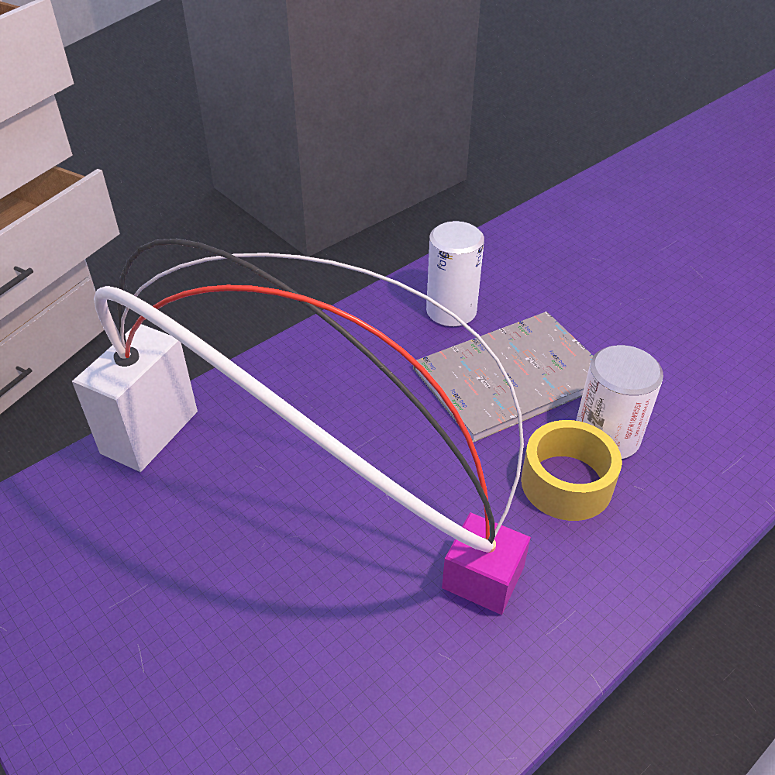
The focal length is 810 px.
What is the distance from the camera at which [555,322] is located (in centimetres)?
103.1

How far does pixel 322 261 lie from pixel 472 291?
0.358m

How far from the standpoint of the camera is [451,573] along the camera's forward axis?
0.750m

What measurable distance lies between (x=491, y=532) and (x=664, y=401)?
0.351 m

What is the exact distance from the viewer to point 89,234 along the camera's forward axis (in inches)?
63.94

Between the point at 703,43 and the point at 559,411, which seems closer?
the point at 559,411

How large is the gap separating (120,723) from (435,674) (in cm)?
27.2

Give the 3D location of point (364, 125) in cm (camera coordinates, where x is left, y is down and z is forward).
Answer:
(5.8, -67.1, 206.7)

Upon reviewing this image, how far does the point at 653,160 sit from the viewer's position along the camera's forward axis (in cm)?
134.1

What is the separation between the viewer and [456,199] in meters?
2.401

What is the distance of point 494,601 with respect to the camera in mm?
745

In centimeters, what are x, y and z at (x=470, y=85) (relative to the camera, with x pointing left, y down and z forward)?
(-23.2, -84.2, 225.5)

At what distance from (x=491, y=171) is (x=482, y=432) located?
69.89 inches

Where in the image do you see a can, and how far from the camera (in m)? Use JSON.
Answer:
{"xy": [621, 394], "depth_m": 0.815}

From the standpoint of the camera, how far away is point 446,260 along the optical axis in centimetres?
96.9

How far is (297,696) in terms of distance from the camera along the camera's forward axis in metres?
0.702

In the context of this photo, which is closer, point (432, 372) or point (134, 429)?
point (134, 429)

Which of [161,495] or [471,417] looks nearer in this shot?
[161,495]
